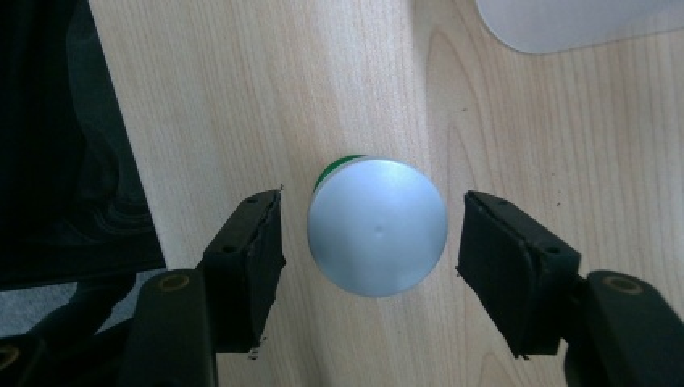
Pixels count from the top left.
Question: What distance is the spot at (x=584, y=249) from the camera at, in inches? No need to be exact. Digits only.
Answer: 6

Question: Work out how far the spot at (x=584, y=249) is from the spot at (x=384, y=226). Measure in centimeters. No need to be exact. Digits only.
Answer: 12

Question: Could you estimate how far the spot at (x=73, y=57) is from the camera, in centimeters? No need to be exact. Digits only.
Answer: 21

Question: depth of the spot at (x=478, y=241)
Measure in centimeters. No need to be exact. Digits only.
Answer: 9

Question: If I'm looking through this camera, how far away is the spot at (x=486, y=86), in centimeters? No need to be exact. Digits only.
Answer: 15

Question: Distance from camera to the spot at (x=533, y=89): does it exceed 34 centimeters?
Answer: No.

